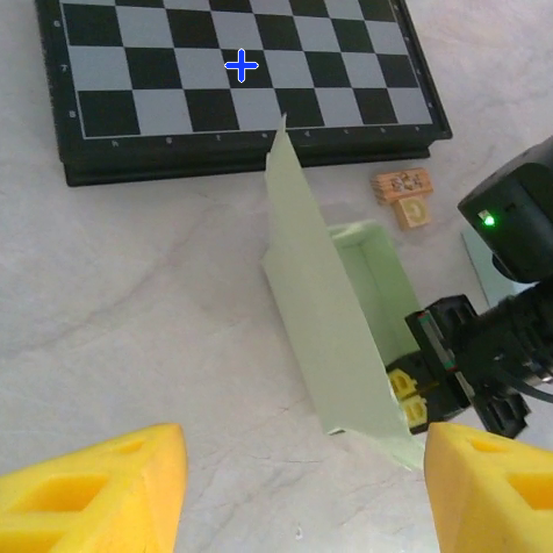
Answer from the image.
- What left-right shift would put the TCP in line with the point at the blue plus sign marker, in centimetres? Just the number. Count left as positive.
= 5.3
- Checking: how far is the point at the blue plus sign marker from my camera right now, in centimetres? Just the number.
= 39.7
